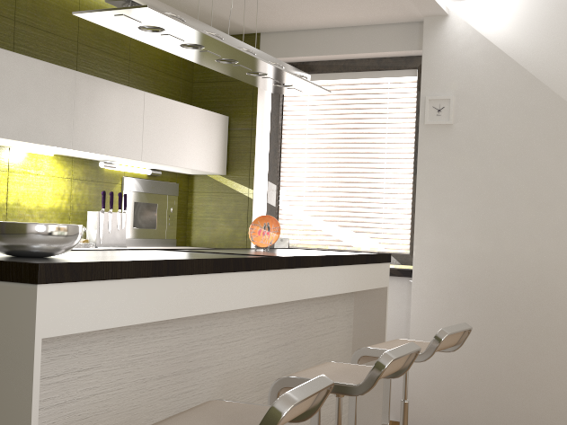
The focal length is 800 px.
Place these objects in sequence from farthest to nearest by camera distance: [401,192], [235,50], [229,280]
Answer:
[401,192] > [235,50] > [229,280]

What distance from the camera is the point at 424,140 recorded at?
5.17m

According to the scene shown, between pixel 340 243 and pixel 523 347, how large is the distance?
59.1 inches

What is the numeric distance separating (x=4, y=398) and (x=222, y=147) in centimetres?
389

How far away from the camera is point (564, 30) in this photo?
190 inches

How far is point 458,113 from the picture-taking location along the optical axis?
16.7ft

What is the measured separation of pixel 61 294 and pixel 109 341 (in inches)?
22.1

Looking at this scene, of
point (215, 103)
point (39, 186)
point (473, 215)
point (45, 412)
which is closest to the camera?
point (45, 412)

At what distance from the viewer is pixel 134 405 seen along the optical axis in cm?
278

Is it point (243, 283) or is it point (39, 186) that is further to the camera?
point (39, 186)

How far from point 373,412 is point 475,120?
1.92m

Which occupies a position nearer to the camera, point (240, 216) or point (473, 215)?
point (473, 215)

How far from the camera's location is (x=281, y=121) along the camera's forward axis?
596 cm

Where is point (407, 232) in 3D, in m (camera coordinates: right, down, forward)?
(0.86, 0.14, 5.51)

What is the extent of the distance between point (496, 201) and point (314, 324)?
153 cm

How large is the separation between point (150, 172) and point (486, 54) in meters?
2.37

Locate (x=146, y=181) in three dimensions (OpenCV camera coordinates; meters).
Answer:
(-0.95, -0.22, 5.53)

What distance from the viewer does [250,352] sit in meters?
3.56

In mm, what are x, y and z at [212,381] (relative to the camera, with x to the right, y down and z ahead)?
(-292, 696, 3268)

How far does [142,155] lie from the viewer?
16.2 feet

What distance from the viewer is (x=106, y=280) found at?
230 centimetres

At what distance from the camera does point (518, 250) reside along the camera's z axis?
4.88m

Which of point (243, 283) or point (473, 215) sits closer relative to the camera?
point (243, 283)
